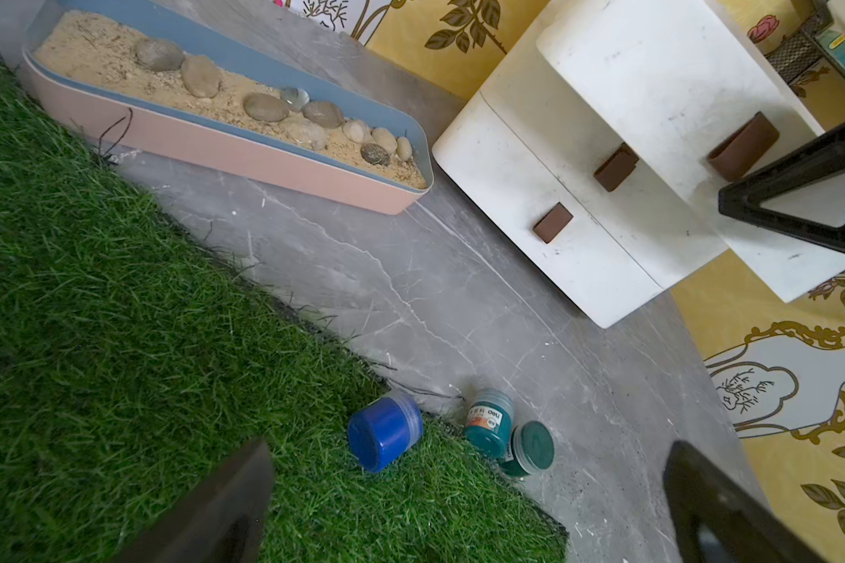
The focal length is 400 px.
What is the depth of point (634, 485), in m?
0.394
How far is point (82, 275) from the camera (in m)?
0.200
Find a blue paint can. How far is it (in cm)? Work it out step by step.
Pixel: (384, 429)
Edges: (369, 405), (401, 453)
Apparent size = sqrt((401 - 369)^2 + (453 - 405)^2) = 58 px
Physical size ≈ 3.2 cm
Distance from the camera = focal length * physical size / apparent size = 400 * 3.2 / 58 = 22.1 cm
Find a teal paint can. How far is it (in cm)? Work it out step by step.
Pixel: (492, 409)
Edges: (467, 418), (511, 427)
Apparent size = sqrt((511 - 467)^2 + (427 - 418)^2) = 45 px
Physical size ≈ 3.3 cm
Distance from the camera = focal length * physical size / apparent size = 400 * 3.3 / 45 = 29.3 cm
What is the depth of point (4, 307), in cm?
17.6
